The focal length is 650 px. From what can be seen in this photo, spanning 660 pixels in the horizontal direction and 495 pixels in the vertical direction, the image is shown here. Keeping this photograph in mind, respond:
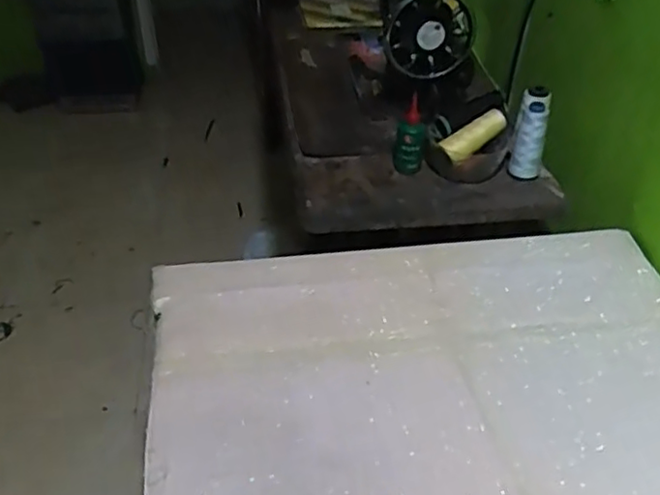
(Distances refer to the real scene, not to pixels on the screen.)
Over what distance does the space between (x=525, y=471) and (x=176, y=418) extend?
0.33 m

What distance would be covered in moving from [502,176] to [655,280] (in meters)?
0.28

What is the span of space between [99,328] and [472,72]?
119.2 cm

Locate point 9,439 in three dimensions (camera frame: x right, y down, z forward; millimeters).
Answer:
(-710, 425, 1443)

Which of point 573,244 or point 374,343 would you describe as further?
point 573,244

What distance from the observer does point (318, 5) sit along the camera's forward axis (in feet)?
4.82

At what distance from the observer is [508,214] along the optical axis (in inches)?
35.38

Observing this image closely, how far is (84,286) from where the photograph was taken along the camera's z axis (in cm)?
181.4

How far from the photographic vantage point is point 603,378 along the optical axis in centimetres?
66.8

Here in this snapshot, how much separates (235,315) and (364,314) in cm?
14.6

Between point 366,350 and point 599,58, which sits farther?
point 599,58

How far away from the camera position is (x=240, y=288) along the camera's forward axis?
77.4cm

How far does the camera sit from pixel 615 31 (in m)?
0.91

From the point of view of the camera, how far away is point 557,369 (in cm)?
67.7

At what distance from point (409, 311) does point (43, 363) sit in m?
1.21

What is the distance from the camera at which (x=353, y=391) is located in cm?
66.0

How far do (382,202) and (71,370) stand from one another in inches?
41.21

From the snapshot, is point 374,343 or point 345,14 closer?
point 374,343

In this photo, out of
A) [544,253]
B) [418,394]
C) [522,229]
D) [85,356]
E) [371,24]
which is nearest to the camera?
[418,394]

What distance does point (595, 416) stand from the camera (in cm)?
63.9

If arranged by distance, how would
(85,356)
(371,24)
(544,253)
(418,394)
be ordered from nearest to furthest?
(418,394), (544,253), (371,24), (85,356)

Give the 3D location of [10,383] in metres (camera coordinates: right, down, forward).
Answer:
(-0.769, 0.327, 1.569)

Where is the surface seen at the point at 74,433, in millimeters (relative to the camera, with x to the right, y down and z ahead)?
(-571, 415, 1455)
